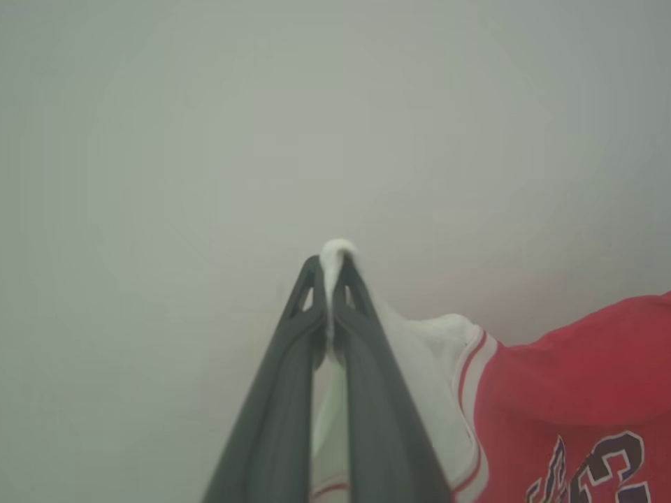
The camera sees pixel [447, 251] at a depth of thirty-four centimetres.
Pixel [430, 204] sits thirty-one centimetres from the camera.
A straight line from pixel [614, 115] to pixel [430, 204] would be twenty-two centimetres long.
Measured from the camera, pixel [553, 217] sits behind pixel [4, 37] by fifteen centimetres.
